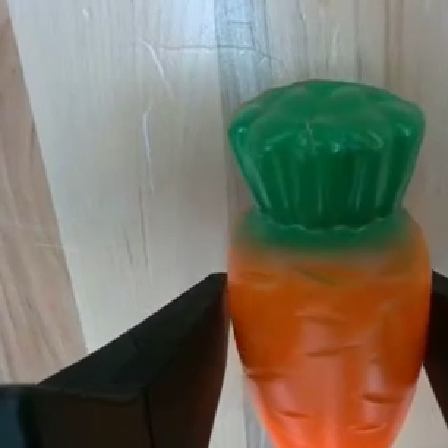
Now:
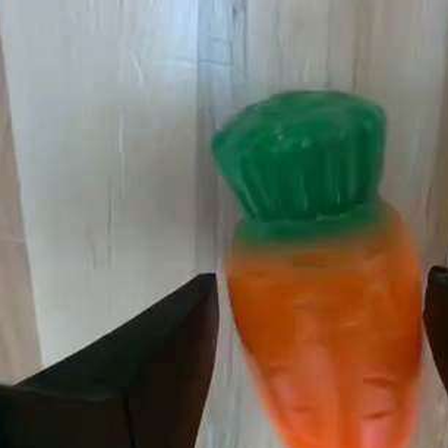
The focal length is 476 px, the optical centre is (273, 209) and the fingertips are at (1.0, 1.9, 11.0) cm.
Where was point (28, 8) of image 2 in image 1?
[40, 9]
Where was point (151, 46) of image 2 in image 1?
[167, 36]
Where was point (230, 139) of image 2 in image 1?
[251, 134]
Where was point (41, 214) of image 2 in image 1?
[75, 220]
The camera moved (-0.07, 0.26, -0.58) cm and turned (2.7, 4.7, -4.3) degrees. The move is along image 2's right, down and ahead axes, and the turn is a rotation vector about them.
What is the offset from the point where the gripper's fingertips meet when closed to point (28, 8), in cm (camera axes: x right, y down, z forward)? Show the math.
Match in image 1: (40, 9)
Lens distortion: small
With the camera's turn undone = (40, 9) rotated by (-2.7, -4.7, 4.3) degrees = (10, 8)
Shift in x = 10 − 28 = -18 px
Pixels from centre = 10 − 273 = -263 px
Depth = (focal length × move right − pixels from centre × move ahead) / shift = (476 × (-0.07) − (-263) × (-0.58)) / (-18) = (-33.32 − 152.54) / (-18) = -185.86 / (-18) = 10.3 cm
Right of the camera = (x − centre x) × depth / focal length = (28 − 273) × 10.3 / 476 = -5.3 cm
Down from the camera = (y − centre y) × depth / focal length = (8 − 209) × 10.3 / 476 = -4.3 cm
From the fingertips = (right, down, depth) − fingertips = (-5.3, -4.3, 10.3) − (1.0, 1.9, 11.0) = (-6.3, -6.2, -0.7) cm
Is that point where the fingertips would close? no
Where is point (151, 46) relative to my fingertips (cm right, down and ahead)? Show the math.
Match in image 1: (167, 36)
Lens distortion: small
With the camera's turn undone = (167, 36) rotated by (-2.7, -4.7, 4.3) degrees = (140, 49)
Shift in x = 140 − 151 = -11 px
Pixels from centre = 140 − 273 = -133 px
Depth = (focal length × move right − pixels from centre × move ahead) / shift = (476 × (-0.07) − (-133) × (-0.58)) / (-11) = (-33.32 − 77.14) / (-11) = -110.46 / (-11) = 10.0 cm
Right of the camera = (x − centre x) × depth / focal length = (151 − 273) × 10.0 / 476 = -2.6 cm
Down from the camera = (y − centre y) × depth / focal length = (46 − 209) × 10.0 / 476 = -3.4 cm
From the fingertips = (right, down, depth) − fingertips = (-2.6, -3.4, 10.0) − (1.0, 1.9, 11.0) = (-3.6, -5.3, -1.0) cm
Is that point where the fingertips would close? no
